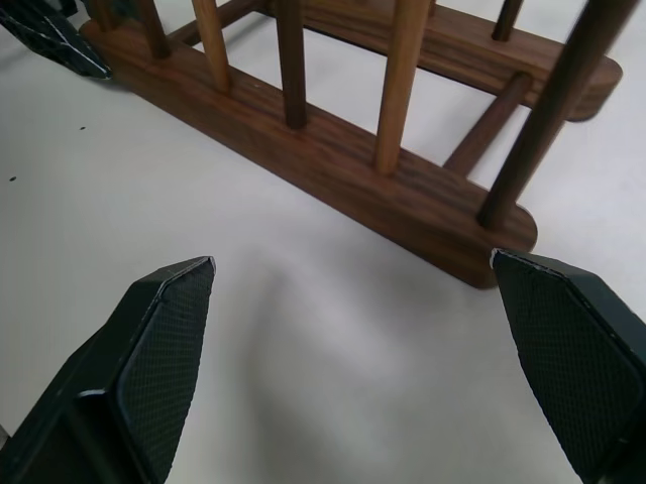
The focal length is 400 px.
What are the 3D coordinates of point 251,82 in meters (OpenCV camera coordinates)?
(-0.028, -0.068, 0.168)

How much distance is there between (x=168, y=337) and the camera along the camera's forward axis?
0.235 ft

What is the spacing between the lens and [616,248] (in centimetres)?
13.4

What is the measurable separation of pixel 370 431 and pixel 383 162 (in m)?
0.08

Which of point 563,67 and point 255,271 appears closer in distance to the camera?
point 563,67

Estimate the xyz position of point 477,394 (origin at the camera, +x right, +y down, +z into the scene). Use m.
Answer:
(0.045, 0.043, 0.112)

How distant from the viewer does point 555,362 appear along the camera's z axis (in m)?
0.07

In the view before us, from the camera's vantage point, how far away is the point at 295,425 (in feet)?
0.37

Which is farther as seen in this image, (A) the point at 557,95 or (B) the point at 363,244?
(B) the point at 363,244

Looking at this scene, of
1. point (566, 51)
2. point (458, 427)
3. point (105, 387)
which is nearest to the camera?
point (105, 387)

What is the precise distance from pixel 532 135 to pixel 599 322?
5.1 cm

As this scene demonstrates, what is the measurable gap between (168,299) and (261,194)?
9.3cm

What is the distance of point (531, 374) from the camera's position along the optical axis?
83 millimetres

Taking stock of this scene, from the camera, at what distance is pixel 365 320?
0.423ft

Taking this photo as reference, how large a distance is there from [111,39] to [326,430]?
202 millimetres

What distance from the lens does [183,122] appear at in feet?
0.62

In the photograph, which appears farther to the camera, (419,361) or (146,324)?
(419,361)

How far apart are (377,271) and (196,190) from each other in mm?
82

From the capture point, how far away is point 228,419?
0.12 meters

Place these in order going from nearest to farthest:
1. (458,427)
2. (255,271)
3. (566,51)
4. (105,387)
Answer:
1. (105,387)
2. (566,51)
3. (458,427)
4. (255,271)

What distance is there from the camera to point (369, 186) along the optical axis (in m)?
0.14

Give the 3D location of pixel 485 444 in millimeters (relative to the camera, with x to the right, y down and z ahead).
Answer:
(44, 53, 104)

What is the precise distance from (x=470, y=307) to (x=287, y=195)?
0.08m
